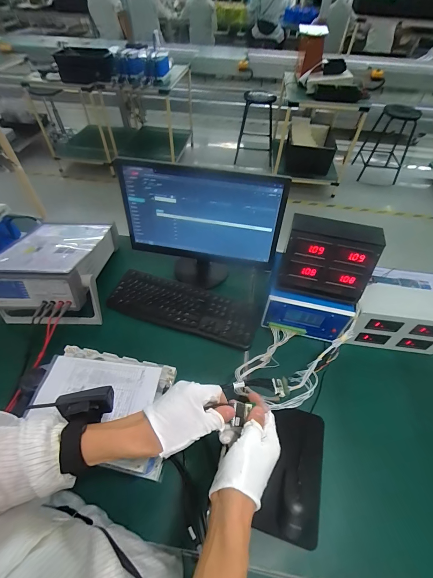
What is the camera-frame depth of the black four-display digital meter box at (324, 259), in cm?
61.7
